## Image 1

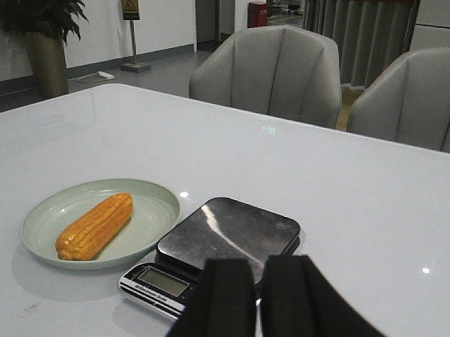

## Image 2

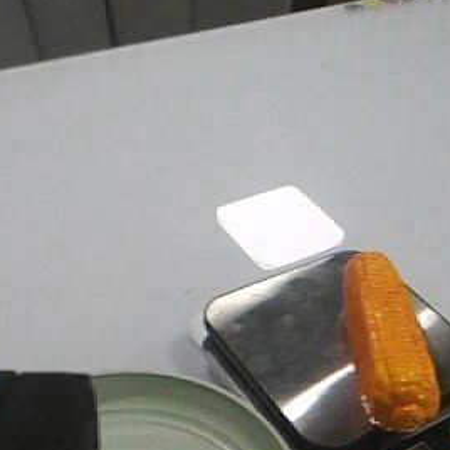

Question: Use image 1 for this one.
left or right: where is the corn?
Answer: left

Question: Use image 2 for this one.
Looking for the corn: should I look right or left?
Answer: right

